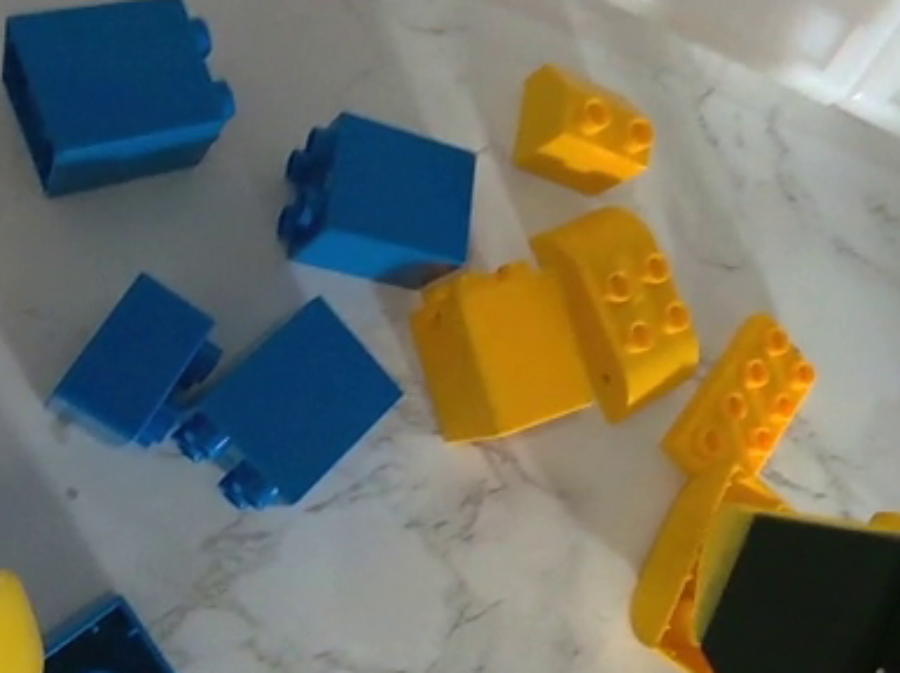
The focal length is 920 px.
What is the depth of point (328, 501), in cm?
24.1
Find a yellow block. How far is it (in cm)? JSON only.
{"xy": [496, 344], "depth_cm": 23.7}
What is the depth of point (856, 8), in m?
0.312
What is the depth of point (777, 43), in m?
0.304
